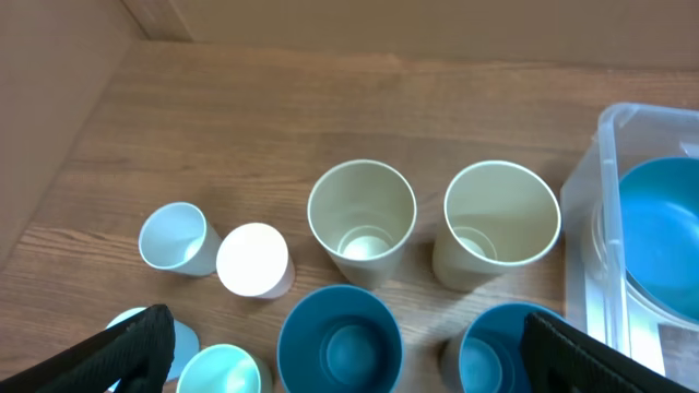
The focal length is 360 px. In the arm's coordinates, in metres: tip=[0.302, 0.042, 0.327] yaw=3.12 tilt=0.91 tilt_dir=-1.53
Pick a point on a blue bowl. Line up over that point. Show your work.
Blue bowl: pixel (659, 186)
Where the gripper would land: (368, 359)
Offset right in the image ≈ 0.321 m
Offset up in the image ≈ 0.174 m
Image right, in the arm's axes = (cos(yaw), sin(yaw)) = (cos(3.12), sin(3.12)) = (-1.000, 0.022)
Image up, in the arm's axes = (-sin(yaw), cos(yaw)) = (-0.022, -1.000)
Move = offset right × image right + offset up × image up = 0.321 × (-1.000, 0.022) + 0.174 × (-0.022, -1.000) = (-0.325, -0.167) m
Target = tip + move = (0.302, 0.042) + (-0.325, -0.167) = (-0.023, -0.125) m
Distance to move = √((-0.325)² + (-0.167)²) = 0.365 m
Lined up before moving (within 0.02 m)? 0.365 ≥ 0.02, so no
